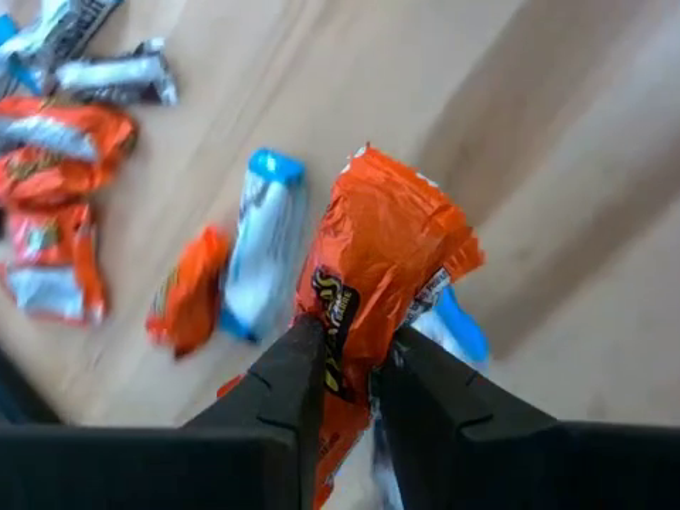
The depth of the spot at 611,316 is 179 mm.
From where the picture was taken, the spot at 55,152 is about 230 mm away.
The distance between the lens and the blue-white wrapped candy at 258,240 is 204 mm.
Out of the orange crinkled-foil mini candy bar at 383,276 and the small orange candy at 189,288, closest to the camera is the orange crinkled-foil mini candy bar.
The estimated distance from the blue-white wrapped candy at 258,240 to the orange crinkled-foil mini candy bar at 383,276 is 125 mm.
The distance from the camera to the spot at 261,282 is 207 mm.
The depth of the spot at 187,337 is 223 mm.
